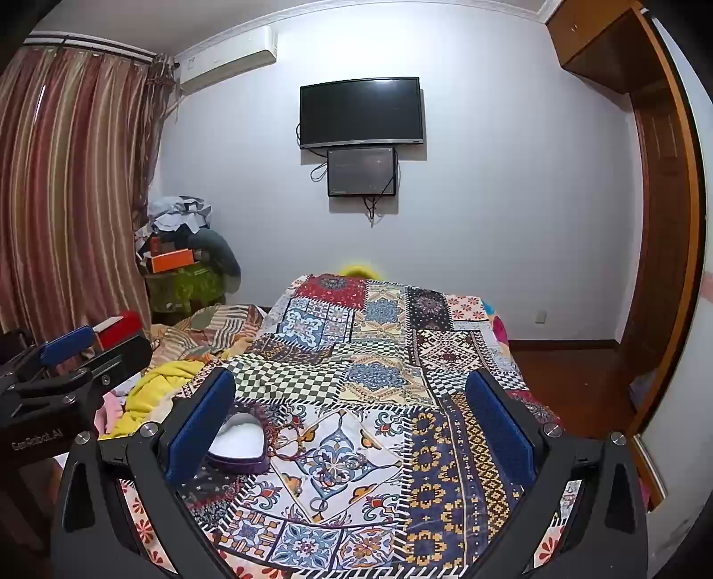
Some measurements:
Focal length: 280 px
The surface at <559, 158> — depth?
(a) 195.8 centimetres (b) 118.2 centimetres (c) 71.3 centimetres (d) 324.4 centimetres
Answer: b
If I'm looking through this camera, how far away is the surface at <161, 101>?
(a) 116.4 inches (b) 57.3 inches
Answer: b
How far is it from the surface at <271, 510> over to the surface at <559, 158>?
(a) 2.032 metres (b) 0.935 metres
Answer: a
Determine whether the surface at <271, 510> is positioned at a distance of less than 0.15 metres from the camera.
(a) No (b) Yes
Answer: a
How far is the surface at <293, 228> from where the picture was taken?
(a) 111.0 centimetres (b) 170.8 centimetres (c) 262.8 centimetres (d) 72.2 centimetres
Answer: b
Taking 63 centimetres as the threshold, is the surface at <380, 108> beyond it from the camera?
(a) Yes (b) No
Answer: a
